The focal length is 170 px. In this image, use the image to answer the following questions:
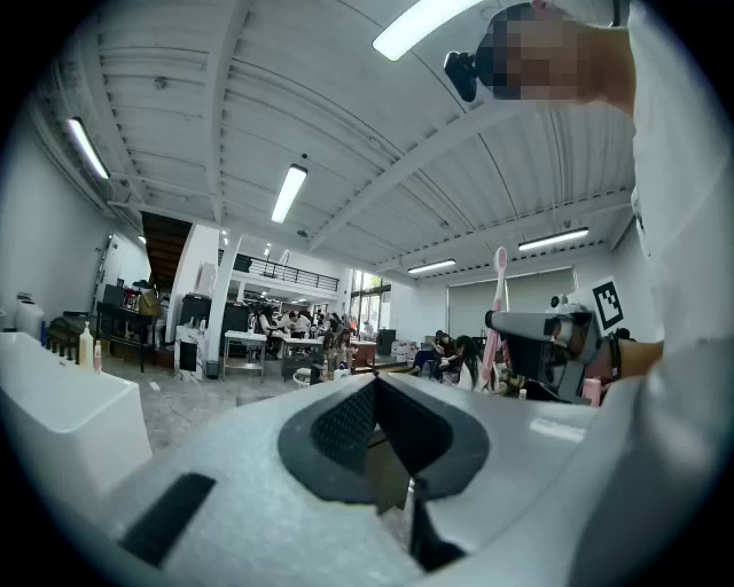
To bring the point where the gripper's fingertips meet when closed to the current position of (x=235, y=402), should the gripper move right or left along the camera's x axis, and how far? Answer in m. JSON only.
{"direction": "left", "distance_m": 1.680}

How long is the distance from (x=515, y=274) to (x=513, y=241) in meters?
1.27

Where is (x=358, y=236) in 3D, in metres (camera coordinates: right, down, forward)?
(-0.223, -1.111, 3.342)

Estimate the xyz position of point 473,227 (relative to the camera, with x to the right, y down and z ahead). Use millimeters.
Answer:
(1754, -1104, 2585)

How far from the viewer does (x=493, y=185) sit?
5.408 ft

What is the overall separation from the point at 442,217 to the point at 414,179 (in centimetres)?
89.1

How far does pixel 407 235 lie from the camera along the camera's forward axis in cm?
315.8

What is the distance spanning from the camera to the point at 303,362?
3212 mm

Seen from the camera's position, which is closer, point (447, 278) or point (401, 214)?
point (401, 214)

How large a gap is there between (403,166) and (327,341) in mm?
3238

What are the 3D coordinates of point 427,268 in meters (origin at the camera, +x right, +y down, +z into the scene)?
(1.348, -0.554, 3.918)

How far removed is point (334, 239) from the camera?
11.507 ft

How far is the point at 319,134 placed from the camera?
1.31m

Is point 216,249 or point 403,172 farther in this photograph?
point 216,249

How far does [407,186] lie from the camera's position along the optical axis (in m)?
1.94

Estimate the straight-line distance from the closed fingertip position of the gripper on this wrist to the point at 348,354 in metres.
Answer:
3.86

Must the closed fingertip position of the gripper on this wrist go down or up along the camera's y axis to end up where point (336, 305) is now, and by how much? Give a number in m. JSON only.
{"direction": "down", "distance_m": 0.409}

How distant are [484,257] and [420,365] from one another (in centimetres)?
308.1

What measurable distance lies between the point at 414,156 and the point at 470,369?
2.08m

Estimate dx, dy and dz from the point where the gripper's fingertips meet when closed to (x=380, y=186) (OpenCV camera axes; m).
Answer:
(0.114, -1.288, 1.712)

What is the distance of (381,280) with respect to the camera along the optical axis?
556.5 cm

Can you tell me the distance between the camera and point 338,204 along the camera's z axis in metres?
2.41

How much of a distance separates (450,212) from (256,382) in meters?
4.14

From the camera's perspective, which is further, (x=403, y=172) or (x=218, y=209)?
(x=218, y=209)

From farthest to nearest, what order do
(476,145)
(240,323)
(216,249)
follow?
(216,249)
(240,323)
(476,145)

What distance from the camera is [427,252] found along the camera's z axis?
354.1 centimetres

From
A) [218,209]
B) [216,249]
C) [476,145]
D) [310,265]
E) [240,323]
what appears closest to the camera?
[476,145]
